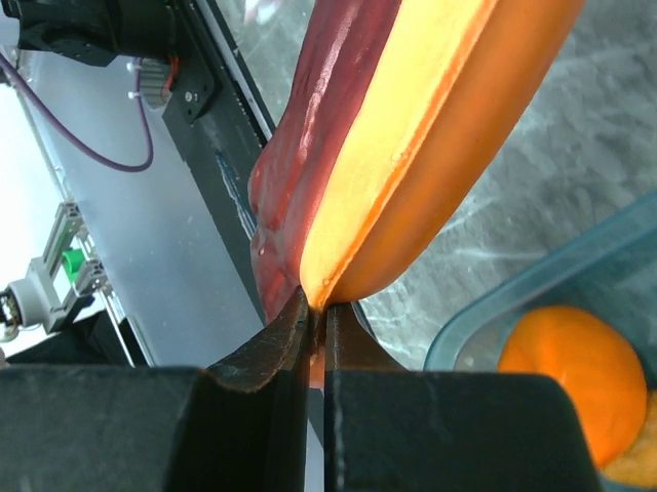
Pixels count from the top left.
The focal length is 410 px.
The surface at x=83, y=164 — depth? 686 millimetres
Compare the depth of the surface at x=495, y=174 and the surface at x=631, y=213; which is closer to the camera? the surface at x=631, y=213
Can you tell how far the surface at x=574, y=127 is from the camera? 221 millimetres
